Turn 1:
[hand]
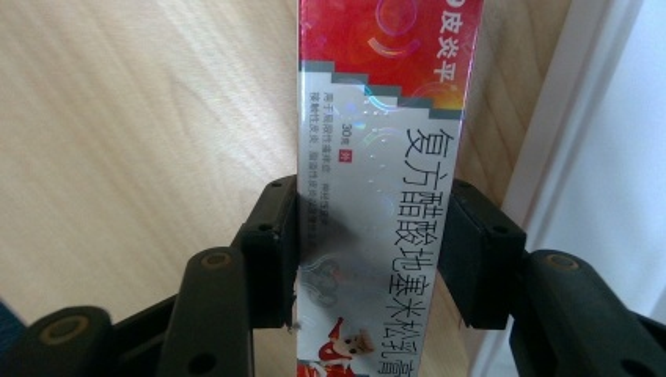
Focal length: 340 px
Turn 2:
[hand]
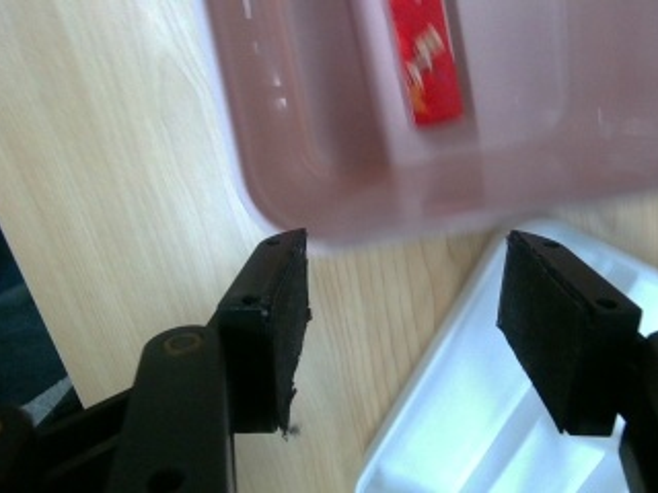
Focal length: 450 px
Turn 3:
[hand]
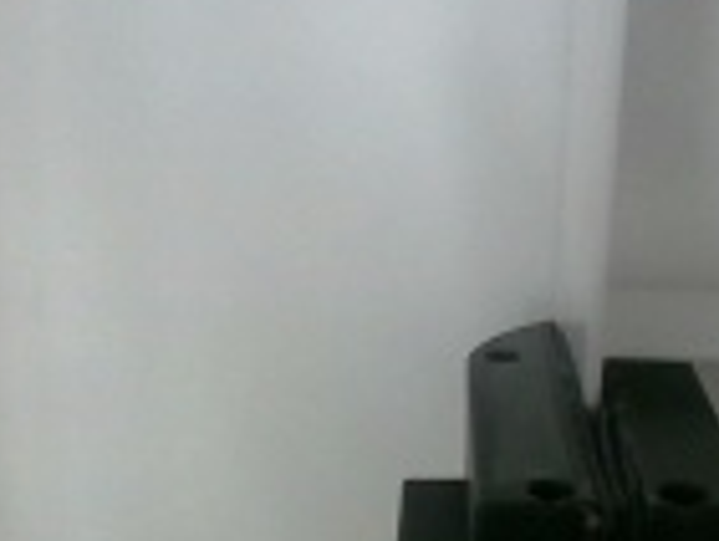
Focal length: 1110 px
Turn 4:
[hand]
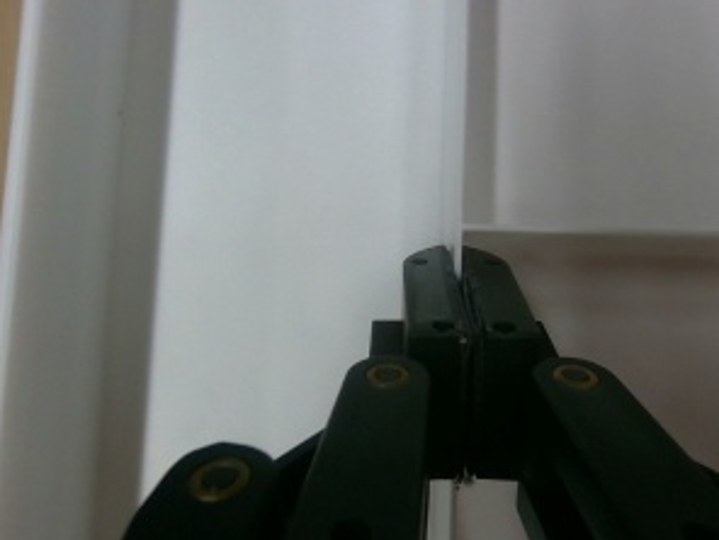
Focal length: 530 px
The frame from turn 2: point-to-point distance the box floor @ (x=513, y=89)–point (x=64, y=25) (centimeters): 24
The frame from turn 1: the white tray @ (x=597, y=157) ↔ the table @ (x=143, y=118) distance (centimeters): 16
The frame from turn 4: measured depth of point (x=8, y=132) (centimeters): 28
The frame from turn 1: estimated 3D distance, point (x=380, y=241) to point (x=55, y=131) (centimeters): 13
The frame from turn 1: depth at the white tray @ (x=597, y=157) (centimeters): 12
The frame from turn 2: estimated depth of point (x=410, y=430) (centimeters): 30
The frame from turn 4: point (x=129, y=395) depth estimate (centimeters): 18
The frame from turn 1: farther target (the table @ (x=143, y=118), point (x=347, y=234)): table @ (x=143, y=118)
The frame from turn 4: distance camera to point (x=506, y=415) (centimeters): 8
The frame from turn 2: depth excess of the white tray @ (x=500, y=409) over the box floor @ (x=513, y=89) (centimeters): 6
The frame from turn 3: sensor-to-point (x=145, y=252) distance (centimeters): 13
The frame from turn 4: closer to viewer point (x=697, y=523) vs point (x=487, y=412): point (x=697, y=523)
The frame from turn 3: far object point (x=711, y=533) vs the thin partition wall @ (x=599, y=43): thin partition wall @ (x=599, y=43)
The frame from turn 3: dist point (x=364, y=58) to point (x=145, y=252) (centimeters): 3
